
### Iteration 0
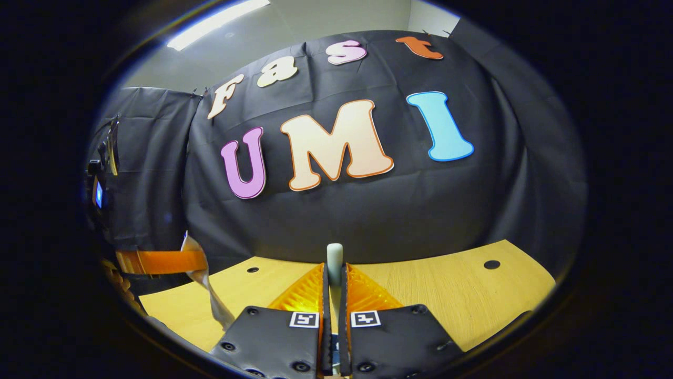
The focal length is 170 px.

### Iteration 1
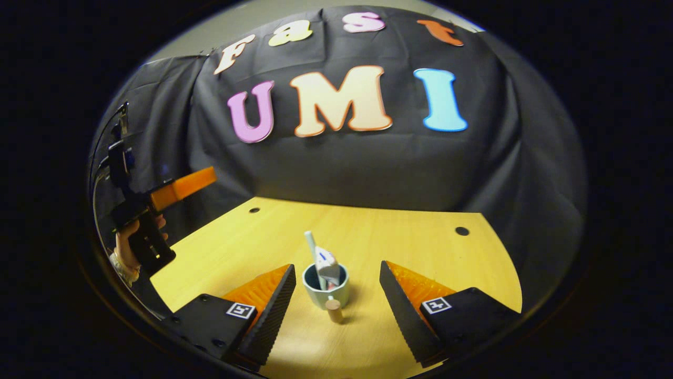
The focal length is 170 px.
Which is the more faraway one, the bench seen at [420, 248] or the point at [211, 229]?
The point at [211, 229].
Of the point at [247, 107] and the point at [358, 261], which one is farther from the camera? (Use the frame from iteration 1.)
The point at [247, 107].
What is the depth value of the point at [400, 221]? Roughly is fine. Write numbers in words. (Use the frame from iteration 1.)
Fifty-four centimetres.

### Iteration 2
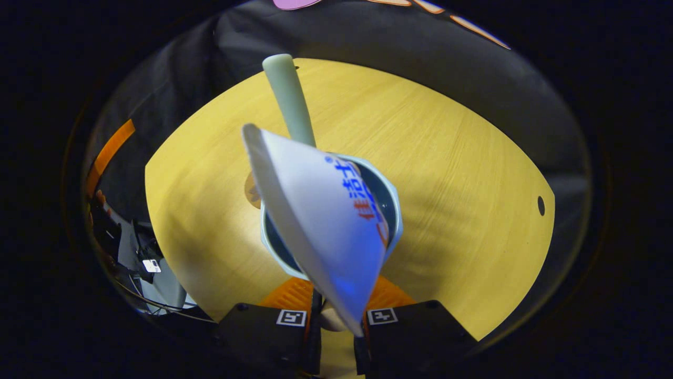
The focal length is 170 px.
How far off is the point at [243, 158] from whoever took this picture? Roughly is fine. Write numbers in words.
Twenty-five centimetres.
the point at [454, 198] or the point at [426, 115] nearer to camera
The point at [454, 198].
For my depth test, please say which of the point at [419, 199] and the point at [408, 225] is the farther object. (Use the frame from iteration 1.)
The point at [419, 199].
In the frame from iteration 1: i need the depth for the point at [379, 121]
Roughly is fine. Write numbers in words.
Fifty-one centimetres.
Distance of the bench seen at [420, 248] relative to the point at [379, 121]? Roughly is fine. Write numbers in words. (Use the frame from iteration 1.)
Forty-six centimetres.
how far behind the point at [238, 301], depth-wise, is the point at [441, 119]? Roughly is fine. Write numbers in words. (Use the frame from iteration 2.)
Twelve centimetres.
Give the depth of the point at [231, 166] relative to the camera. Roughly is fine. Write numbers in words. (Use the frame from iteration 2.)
Twenty-five centimetres.
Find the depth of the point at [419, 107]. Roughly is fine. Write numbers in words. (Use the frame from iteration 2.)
Thirty centimetres.
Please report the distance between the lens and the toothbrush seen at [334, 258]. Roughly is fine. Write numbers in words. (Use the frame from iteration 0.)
Thirteen centimetres.
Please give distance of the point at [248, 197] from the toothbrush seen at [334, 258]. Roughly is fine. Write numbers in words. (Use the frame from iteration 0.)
Sixty-two centimetres.
